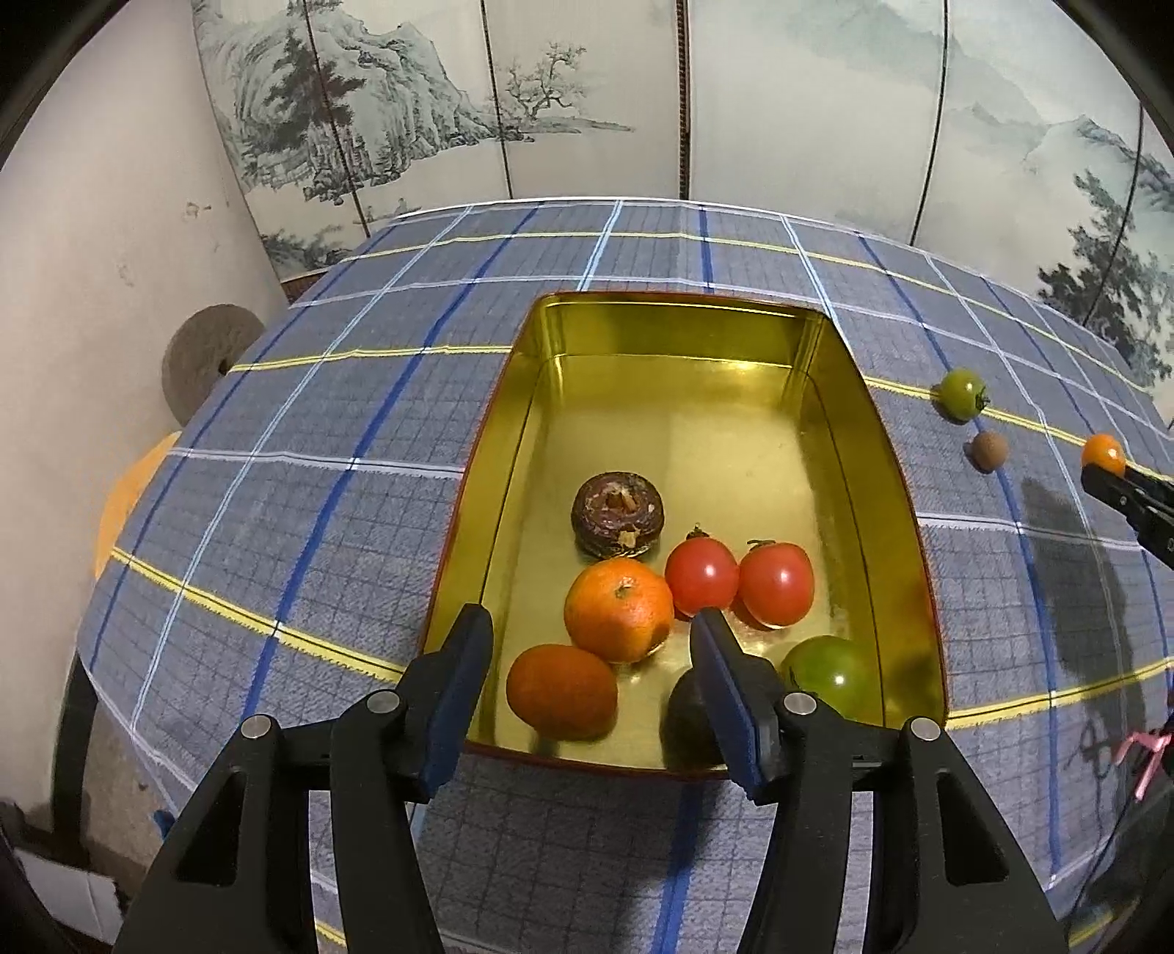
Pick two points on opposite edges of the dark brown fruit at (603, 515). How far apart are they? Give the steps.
Real size ≈ 3.9 cm
Endpoints: (570, 519), (663, 510)
Size in pixels = sqrt((663 - 570)^2 + (519 - 510)^2) = 93 px
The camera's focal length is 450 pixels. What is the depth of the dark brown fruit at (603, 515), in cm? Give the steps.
Depth = focal length * real size / size in pixels = 450 * 3.9 / 93 = 18.9 cm
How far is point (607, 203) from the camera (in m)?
0.477
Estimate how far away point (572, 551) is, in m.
0.202
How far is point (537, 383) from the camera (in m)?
0.258
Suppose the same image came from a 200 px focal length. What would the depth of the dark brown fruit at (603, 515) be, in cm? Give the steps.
Depth = focal length * real size / size in pixels = 200 * 3.9 / 93 = 8.4 cm
